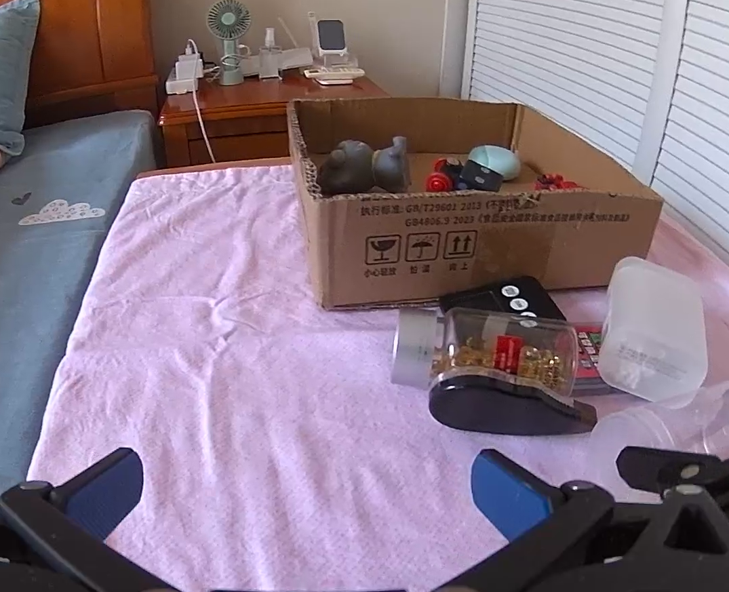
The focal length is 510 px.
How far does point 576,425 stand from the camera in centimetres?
22.9

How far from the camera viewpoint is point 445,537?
194mm

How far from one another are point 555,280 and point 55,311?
444 mm

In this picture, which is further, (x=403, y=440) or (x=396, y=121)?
(x=396, y=121)

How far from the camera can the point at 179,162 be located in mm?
943

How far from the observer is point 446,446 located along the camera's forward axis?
0.234 meters

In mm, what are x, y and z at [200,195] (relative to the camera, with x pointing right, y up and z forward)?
(-149, 94, 441)

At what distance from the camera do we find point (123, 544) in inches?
6.95

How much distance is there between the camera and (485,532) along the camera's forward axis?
19.6 centimetres

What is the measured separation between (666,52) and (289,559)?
2.688ft

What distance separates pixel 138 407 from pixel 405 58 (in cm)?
133.2

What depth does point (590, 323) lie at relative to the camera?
318 millimetres

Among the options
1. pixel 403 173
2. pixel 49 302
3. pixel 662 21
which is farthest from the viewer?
pixel 662 21

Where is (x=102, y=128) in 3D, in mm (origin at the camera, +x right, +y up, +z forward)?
(-510, 346, 874)

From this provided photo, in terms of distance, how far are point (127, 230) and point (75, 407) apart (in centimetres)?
19.7

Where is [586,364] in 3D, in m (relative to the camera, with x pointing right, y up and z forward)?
(0.129, -0.037, 0.271)

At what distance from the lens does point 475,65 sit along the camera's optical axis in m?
1.293

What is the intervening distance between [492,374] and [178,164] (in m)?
0.894

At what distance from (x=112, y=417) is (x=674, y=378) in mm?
299

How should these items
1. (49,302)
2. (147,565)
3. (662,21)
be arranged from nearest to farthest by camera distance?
(147,565)
(49,302)
(662,21)

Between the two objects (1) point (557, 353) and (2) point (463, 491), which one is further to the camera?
(1) point (557, 353)

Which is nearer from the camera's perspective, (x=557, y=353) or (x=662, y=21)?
(x=557, y=353)

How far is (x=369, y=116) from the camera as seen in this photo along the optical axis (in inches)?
19.13
